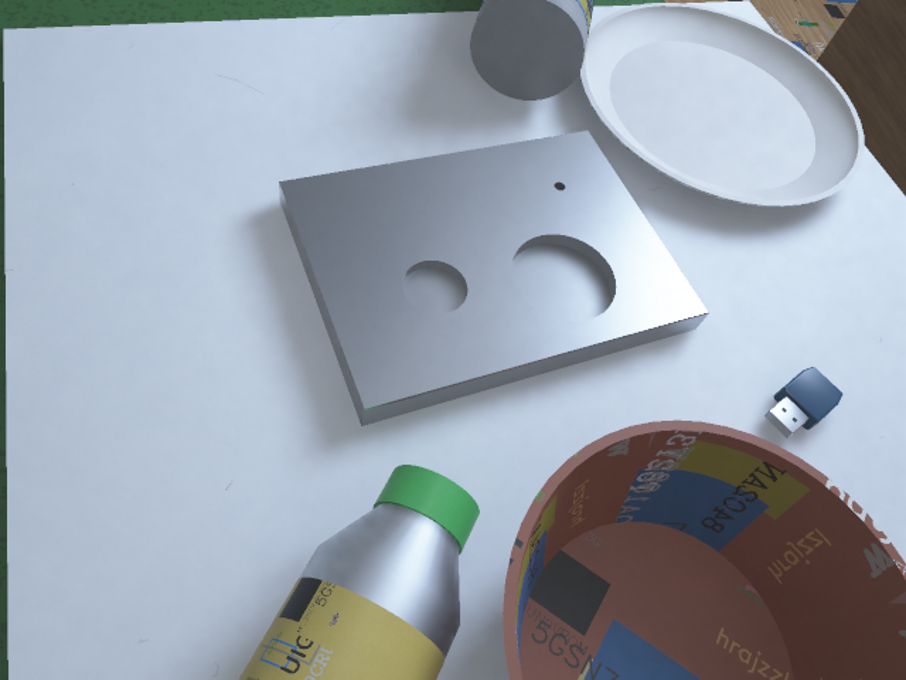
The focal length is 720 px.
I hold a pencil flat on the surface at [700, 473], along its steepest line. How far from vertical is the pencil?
15°

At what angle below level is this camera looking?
56°

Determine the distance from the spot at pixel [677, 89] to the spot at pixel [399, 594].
12.5 inches

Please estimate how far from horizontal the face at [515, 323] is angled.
0°

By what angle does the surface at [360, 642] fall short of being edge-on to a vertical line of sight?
88°

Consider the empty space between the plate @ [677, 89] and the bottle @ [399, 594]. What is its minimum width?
7.8 inches

